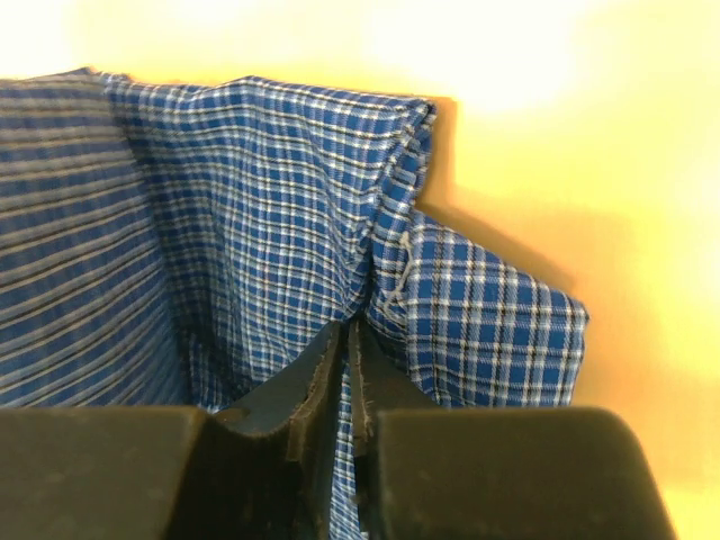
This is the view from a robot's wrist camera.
Prompt: Need depth of the surface at <393, 210> from the camera. (in millimetres)
Response: 113 mm

Prompt: Estimate the camera's range to the surface at <468, 308>. (in millimetres)
Response: 107 mm

Prompt: What's the distance from my viewpoint to the surface at <539, 150>? (in millimetres)
Response: 101 mm

Prompt: How far apart are the surface at <109, 288> and the surface at <393, 210> in real space, point to point? (in millimetres)
Response: 97 mm

